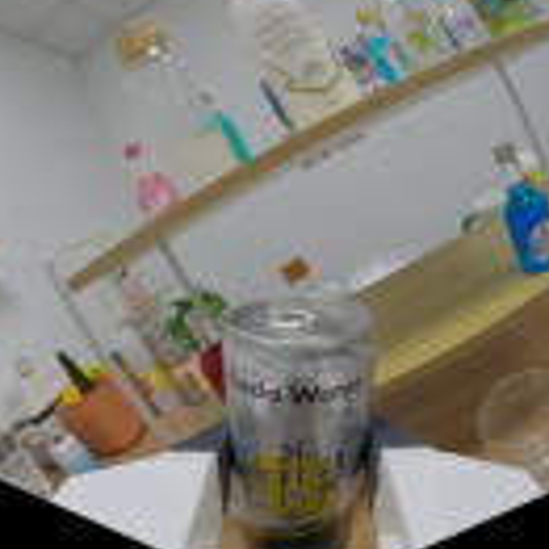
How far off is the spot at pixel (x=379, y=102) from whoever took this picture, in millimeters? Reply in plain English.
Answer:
In camera coordinates, the spot at pixel (x=379, y=102) has a depth of 189 millimetres.
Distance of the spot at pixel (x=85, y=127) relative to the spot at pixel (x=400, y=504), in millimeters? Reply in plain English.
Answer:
The spot at pixel (x=85, y=127) lies at a distance from the spot at pixel (x=400, y=504) of about 2188 millimetres.
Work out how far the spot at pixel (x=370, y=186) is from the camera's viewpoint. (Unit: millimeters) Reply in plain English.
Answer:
The image puts the spot at pixel (x=370, y=186) at a depth of 1953 millimetres.
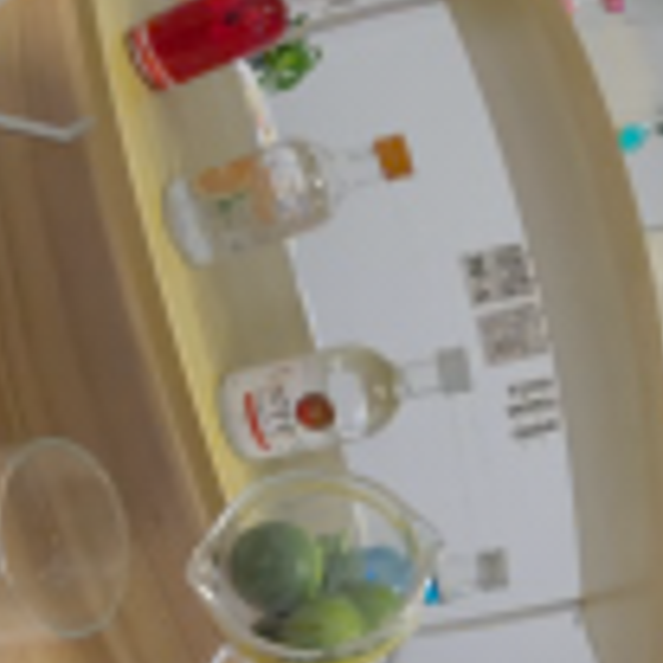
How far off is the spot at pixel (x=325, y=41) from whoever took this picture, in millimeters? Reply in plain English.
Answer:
In camera coordinates, the spot at pixel (x=325, y=41) has a depth of 1947 millimetres.
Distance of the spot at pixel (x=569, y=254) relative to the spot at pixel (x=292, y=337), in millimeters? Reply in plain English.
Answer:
The spot at pixel (x=569, y=254) lies at a distance from the spot at pixel (x=292, y=337) of about 175 millimetres.
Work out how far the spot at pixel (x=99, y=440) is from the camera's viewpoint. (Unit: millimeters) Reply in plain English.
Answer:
The image puts the spot at pixel (x=99, y=440) at a depth of 376 millimetres.
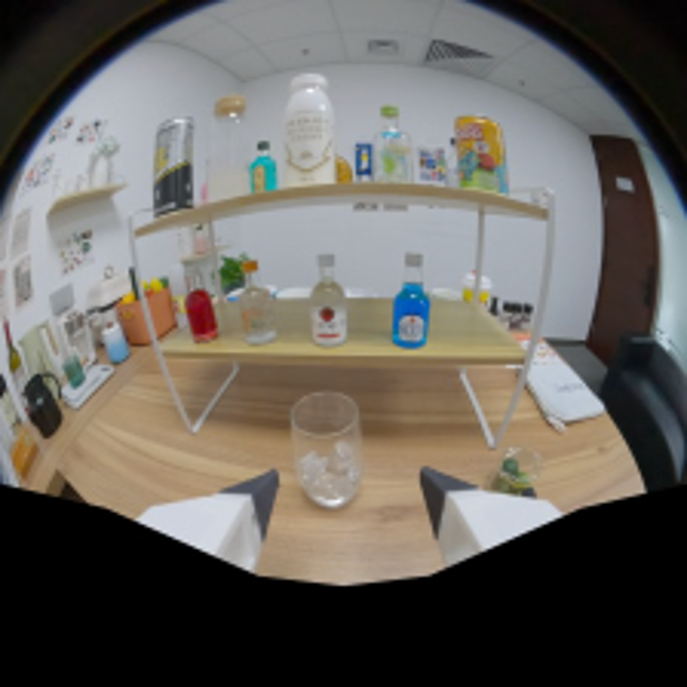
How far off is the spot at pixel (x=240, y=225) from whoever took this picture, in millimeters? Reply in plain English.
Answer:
In camera coordinates, the spot at pixel (x=240, y=225) has a depth of 1926 millimetres.
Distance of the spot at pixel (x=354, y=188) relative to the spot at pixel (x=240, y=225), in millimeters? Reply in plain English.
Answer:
The spot at pixel (x=354, y=188) lies at a distance from the spot at pixel (x=240, y=225) of about 2101 millimetres.
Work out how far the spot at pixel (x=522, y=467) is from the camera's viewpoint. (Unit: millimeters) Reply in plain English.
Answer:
The image puts the spot at pixel (x=522, y=467) at a depth of 250 millimetres.
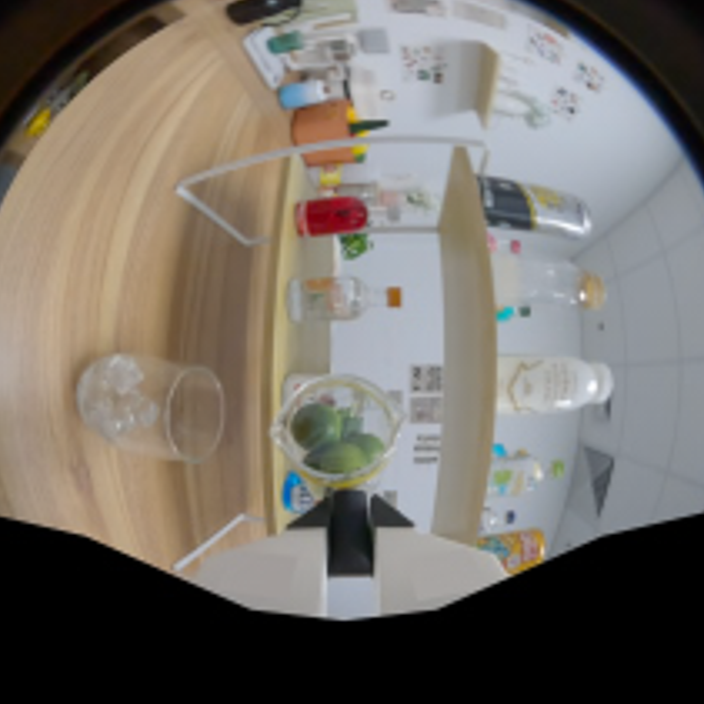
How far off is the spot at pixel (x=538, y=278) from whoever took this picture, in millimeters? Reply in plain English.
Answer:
In camera coordinates, the spot at pixel (x=538, y=278) has a depth of 212 millimetres.
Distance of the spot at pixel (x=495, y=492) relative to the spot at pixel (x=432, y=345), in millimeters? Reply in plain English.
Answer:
The spot at pixel (x=495, y=492) lies at a distance from the spot at pixel (x=432, y=345) of about 1845 millimetres.
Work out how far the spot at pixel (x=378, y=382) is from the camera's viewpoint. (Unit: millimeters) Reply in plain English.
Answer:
The image puts the spot at pixel (x=378, y=382) at a depth of 2038 millimetres.
